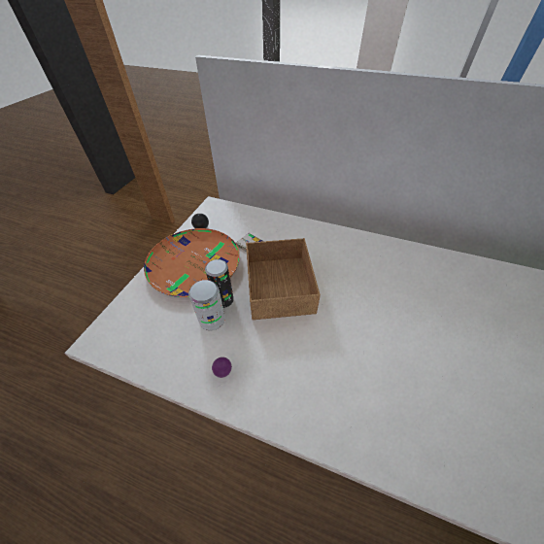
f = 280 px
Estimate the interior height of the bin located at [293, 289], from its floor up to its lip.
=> 76 millimetres
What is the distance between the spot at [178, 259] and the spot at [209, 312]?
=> 290 millimetres
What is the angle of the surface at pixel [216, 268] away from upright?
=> 89°
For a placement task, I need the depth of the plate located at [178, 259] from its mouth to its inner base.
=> 23 millimetres
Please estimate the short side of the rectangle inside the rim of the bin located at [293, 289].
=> 158 millimetres
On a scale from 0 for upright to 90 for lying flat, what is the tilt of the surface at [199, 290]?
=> 90°
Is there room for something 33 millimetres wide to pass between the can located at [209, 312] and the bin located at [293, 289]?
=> yep
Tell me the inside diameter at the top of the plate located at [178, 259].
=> 271 millimetres
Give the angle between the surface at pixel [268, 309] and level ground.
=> 90°
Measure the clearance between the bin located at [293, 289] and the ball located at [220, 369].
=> 122 millimetres
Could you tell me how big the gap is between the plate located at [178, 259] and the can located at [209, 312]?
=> 38 millimetres
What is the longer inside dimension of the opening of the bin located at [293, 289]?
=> 195 millimetres
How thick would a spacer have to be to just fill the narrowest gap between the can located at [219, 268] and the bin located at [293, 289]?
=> 44 millimetres
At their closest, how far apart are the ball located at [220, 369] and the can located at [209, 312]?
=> 85 millimetres
